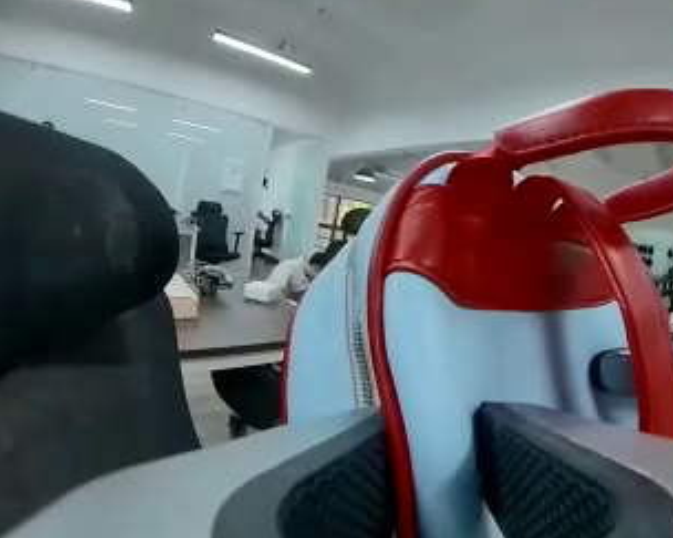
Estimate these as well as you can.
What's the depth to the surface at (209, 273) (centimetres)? around 130.7cm
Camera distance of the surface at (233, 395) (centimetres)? around 128.7cm
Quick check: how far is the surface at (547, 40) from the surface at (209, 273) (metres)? around 3.453m
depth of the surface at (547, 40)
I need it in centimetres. around 235.0cm
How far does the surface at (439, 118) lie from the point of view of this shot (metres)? around 3.604m
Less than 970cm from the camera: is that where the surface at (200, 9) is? yes
